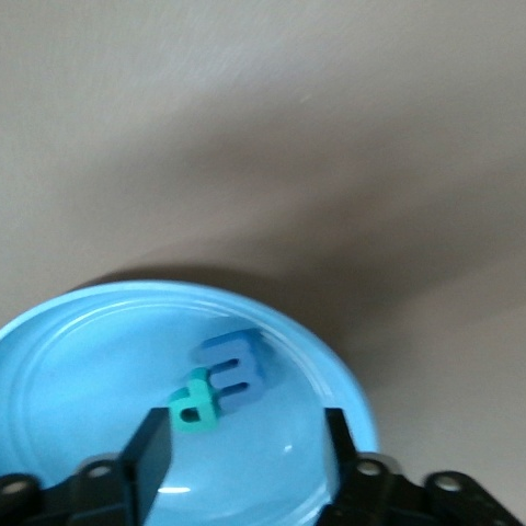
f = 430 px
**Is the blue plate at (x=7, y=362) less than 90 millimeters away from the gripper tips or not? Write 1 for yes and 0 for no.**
0

